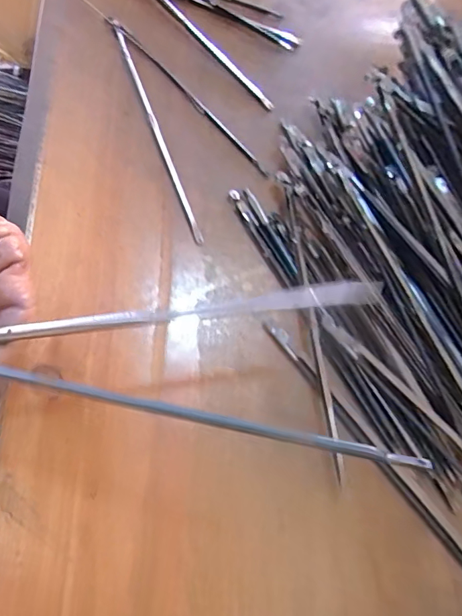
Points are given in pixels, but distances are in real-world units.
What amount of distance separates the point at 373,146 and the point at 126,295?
17.8 centimetres

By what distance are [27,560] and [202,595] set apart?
0.289 ft

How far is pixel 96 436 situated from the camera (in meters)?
0.223

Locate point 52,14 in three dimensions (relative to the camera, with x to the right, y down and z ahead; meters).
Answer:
(-0.135, -0.221, 0.284)

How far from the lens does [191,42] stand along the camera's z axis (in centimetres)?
30.7

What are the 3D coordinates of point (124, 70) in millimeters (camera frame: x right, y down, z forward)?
(-80, -171, 286)

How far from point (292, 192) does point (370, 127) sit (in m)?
0.060

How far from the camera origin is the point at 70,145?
26.3 cm

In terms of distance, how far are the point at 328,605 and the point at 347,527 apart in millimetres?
37

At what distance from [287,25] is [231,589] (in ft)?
1.232

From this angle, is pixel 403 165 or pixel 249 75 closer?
pixel 403 165

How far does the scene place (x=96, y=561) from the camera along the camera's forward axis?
8.13 inches

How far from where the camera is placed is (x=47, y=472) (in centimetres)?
21.2

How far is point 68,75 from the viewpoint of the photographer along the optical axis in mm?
275

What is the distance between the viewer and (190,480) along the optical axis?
0.752 ft

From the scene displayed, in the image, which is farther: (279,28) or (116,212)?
(279,28)

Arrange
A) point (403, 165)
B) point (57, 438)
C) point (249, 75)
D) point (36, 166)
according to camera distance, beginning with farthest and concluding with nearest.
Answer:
point (249, 75) → point (403, 165) → point (36, 166) → point (57, 438)

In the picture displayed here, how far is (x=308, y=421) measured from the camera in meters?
0.254

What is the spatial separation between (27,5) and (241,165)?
70.0 cm

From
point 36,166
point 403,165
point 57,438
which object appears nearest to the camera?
point 57,438

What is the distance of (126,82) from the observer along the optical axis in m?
0.283

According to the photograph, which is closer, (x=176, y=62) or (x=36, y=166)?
(x=36, y=166)

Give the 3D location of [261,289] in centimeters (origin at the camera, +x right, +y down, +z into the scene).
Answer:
(1.3, -1.3, 27.2)
